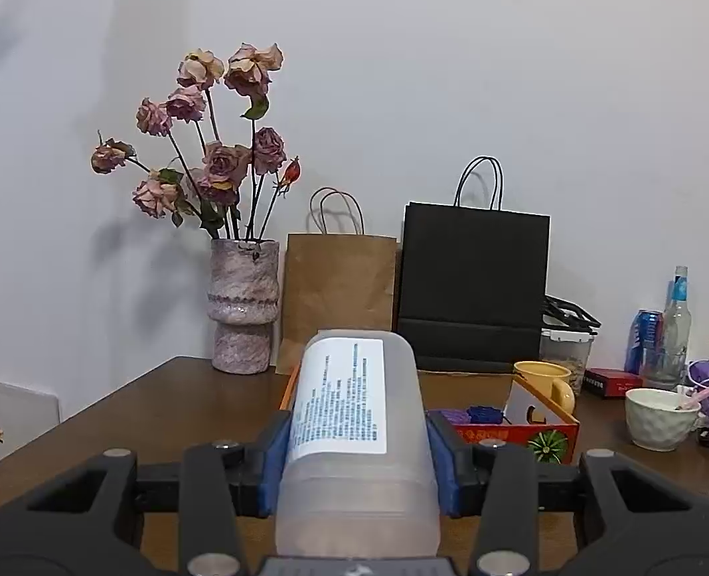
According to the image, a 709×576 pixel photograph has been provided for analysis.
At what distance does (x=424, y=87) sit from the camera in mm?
922

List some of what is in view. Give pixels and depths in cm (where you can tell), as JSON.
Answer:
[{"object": "translucent plastic container", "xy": [357, 422], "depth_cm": 12.4}, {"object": "wooden table", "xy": [98, 442]}]

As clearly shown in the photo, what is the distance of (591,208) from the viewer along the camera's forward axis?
917 mm

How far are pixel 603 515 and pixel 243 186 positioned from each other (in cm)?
87.2

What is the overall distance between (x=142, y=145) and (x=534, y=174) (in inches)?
32.01

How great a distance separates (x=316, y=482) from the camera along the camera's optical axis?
0.349 feet

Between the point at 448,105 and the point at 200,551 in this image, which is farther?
the point at 448,105

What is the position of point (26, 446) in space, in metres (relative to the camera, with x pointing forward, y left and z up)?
(0.460, 0.378, -0.179)

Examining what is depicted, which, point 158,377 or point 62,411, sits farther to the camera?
point 62,411

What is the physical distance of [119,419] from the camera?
595mm

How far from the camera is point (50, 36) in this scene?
0.962m

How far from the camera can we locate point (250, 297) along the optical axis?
85.5 cm

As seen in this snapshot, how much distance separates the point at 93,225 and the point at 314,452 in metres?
1.062

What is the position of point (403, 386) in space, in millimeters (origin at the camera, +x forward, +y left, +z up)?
(141, -14, -28)

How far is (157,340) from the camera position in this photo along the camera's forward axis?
100.2cm

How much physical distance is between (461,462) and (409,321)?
0.747 m

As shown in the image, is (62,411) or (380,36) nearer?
(380,36)

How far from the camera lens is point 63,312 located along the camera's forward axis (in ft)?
3.322
